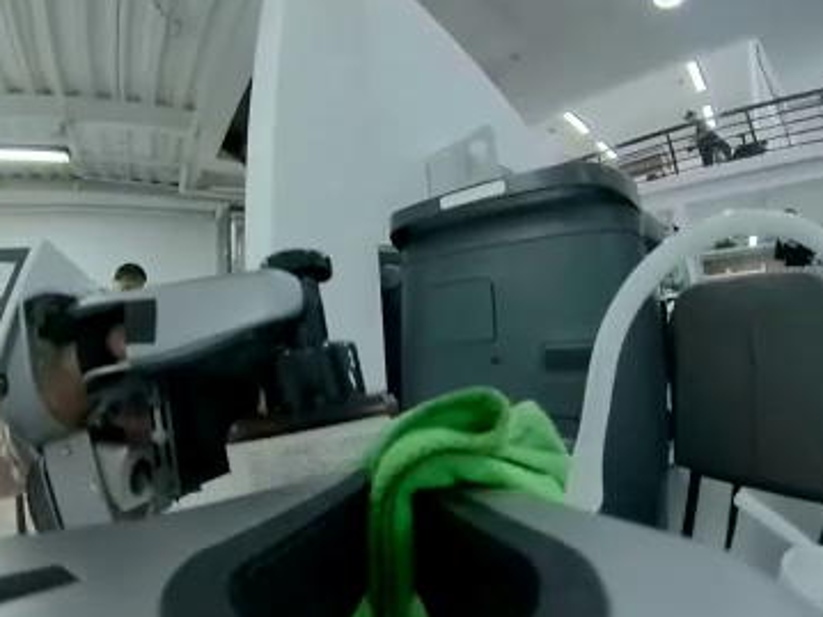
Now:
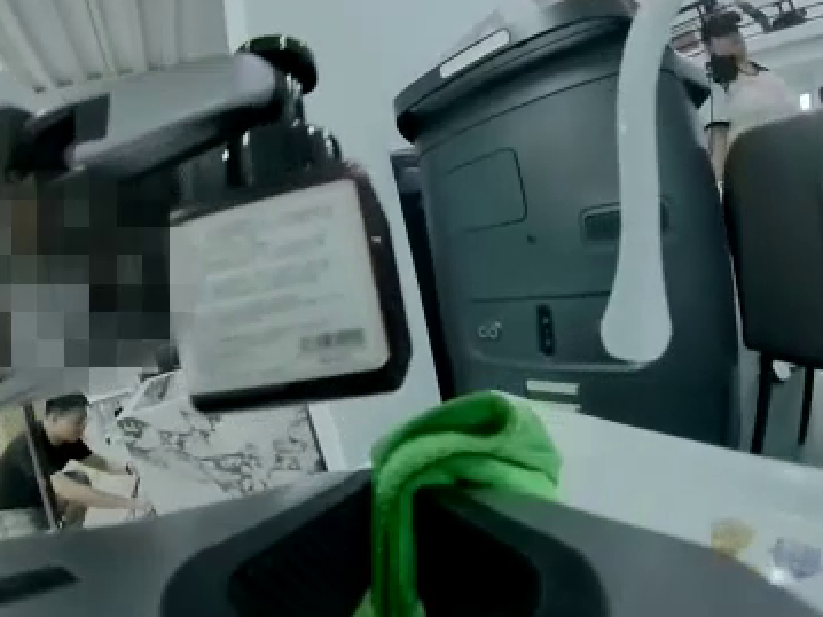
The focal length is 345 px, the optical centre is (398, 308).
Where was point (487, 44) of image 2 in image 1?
[485, 189]
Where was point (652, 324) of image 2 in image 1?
[588, 495]
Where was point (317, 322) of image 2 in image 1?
hidden
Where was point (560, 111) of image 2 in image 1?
[537, 255]
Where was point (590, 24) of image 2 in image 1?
[575, 189]
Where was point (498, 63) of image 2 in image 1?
[491, 205]
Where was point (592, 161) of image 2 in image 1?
[558, 303]
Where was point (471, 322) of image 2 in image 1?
hidden
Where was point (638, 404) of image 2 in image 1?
hidden
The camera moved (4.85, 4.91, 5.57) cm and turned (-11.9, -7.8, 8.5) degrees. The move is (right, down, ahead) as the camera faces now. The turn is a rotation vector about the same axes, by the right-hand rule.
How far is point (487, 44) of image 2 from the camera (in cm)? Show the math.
Same point in image 1: (485, 189)
Lens distortion: too large to triangulate
Depth by eye: about 43.0 cm
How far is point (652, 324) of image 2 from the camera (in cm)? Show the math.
Same point in image 1: (588, 495)
Lens distortion: too large to triangulate
Depth by eye: about 12.2 cm
